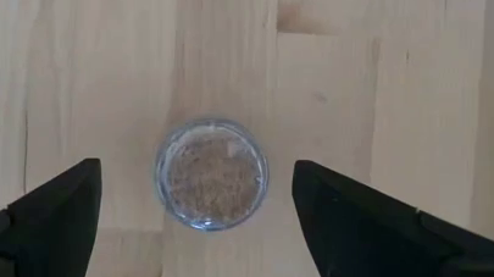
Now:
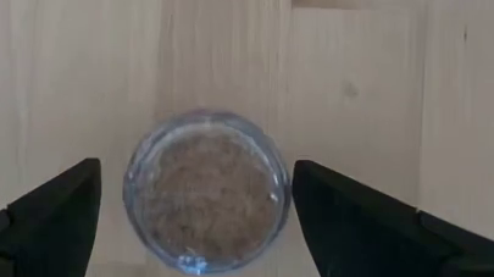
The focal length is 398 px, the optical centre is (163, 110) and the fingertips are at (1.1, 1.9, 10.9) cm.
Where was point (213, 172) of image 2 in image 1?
[218, 162]
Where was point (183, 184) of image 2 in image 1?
[198, 170]
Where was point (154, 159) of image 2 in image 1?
[178, 151]
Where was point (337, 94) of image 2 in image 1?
[310, 100]
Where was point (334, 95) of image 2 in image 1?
[308, 101]
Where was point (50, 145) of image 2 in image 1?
[86, 141]
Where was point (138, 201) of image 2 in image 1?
[167, 181]
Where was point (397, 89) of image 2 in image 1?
[356, 98]
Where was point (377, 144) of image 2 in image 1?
[340, 140]
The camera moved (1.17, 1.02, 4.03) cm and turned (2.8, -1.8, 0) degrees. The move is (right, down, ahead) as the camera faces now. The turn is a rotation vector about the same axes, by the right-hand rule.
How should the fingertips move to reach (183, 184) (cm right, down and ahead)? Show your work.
Match in image 1: (198, 170)
Lens distortion: small
Without the rotation = (198, 170) rotated by (-2.8, 1.8, 0) degrees = (211, 190)
Disparity in x = 211 - 183 = 28 px
Pixels from centre = 211 - 163 = 48 px
Depth = (focal length * move right - pixels from centre * move ahead) / disparity = (398 * 1.17 - 48 * 4.03) / 28 = (465.66 - 193.44) / 28 = 272.22 / 28 = 9.7 cm
Right of the camera = (x - centre x) * depth / focal length = (183 - 163) * 9.7 / 398 = 0.5 cm
Down from the camera = (y - centre y) * depth / focal length = (184 - 110) * 9.7 / 398 = 1.8 cm
Offset = (right, down, depth) - fingertips = (0.5, 1.8, 9.7) - (1.1, 1.9, 10.9) = (-0.6, -0.1, -1.2) cm
Between the fingers? yes
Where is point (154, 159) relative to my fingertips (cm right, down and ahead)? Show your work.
Match in image 1: (178, 151)
Lens distortion: small
Without the rotation = (178, 151) rotated by (-2.8, 1.8, 0) degrees = (191, 171)
Disparity in x = 191 - 154 = 37 px
Pixels from centre = 191 - 163 = 28 px
Depth = (focal length * move right - pixels from centre * move ahead) / disparity = (398 * 1.17 - 28 * 4.03) / 37 = (465.66 - 112.84) / 37 = 352.82 / 37 = 9.5 cm
Right of the camera = (x - centre x) * depth / focal length = (154 - 163) * 9.5 / 398 = -0.2 cm
Down from the camera = (y - centre y) * depth / focal length = (159 - 110) * 9.5 / 398 = 1.2 cm
Offset = (right, down, depth) - fingertips = (-0.2, 1.2, 9.5) - (1.1, 1.9, 10.9) = (-1.3, -0.7, -1.4) cm
Between the fingers? maybe
